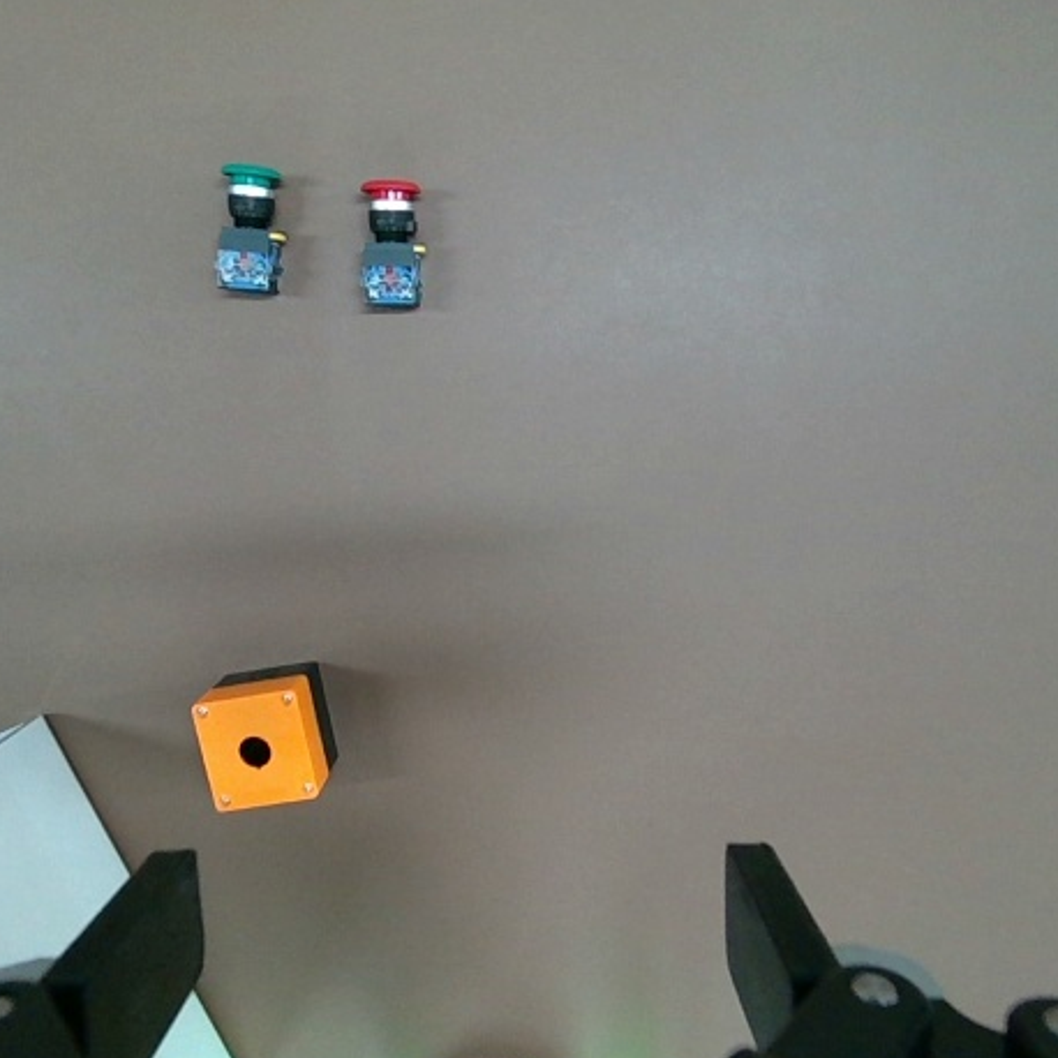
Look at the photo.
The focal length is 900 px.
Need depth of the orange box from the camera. 598 mm
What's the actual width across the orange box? 86 mm
